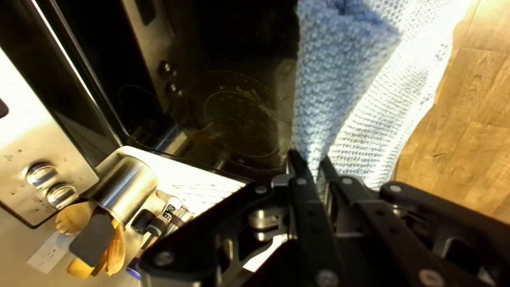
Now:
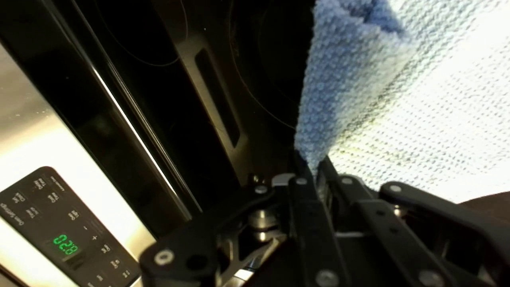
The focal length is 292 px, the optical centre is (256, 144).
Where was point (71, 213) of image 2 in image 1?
out of view
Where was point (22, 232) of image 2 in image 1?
out of view
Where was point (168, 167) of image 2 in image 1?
[56, 17]
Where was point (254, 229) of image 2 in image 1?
on the gripper
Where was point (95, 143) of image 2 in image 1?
out of view
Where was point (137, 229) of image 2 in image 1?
[4, 65]
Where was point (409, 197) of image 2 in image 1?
on the gripper
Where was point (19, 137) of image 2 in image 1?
out of view
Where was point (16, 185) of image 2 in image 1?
out of view
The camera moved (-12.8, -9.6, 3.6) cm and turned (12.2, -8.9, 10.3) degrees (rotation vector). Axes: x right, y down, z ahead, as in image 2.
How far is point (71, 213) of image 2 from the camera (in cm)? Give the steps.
Match in image 1: out of view, so can't triangulate
Depth ≈ 41.7 cm
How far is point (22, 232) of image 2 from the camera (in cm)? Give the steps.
Match in image 1: out of view, so can't triangulate
Depth ≈ 38.0 cm
